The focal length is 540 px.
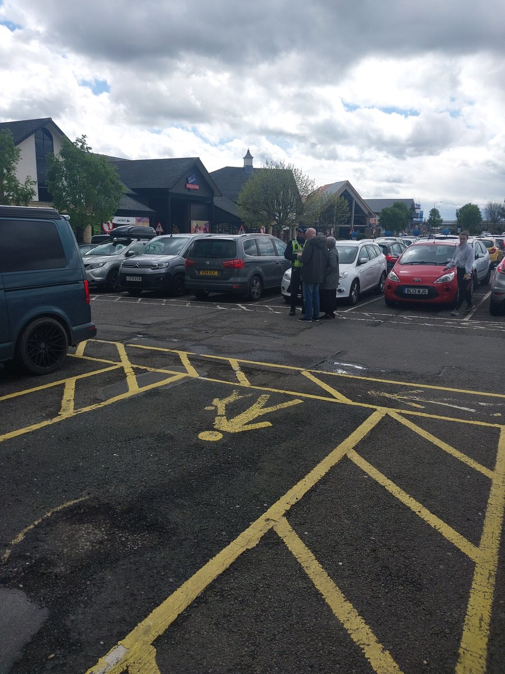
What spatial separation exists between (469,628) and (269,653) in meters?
1.03

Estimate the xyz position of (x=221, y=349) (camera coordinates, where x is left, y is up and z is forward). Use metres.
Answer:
(0.50, -0.20, 8.88)

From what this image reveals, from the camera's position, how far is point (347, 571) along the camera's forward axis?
313 centimetres

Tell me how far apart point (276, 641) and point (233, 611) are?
29 centimetres

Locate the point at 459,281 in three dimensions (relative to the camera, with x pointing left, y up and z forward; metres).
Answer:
(-4.96, 1.33, 12.91)

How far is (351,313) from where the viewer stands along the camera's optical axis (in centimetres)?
1307

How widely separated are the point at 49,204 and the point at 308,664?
36212 mm

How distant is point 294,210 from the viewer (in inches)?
1823

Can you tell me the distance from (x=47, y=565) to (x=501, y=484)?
3386 mm

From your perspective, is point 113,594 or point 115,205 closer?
point 113,594

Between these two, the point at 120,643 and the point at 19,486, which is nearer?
the point at 120,643

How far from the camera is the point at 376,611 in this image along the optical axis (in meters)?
2.81

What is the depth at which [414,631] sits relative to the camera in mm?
2676

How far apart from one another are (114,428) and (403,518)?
2.88 m

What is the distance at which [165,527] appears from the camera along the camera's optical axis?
356 centimetres

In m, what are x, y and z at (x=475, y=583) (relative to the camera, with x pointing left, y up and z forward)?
(-1.27, -1.40, 3.07)

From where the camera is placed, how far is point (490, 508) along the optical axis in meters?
3.92

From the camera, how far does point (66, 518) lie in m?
3.66

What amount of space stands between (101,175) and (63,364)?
23.0 meters

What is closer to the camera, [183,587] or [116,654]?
[116,654]

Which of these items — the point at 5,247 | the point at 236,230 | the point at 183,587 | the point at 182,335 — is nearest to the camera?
the point at 183,587

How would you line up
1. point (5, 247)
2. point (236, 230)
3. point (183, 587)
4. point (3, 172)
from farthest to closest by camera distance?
point (236, 230)
point (3, 172)
point (5, 247)
point (183, 587)

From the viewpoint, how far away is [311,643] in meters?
2.58
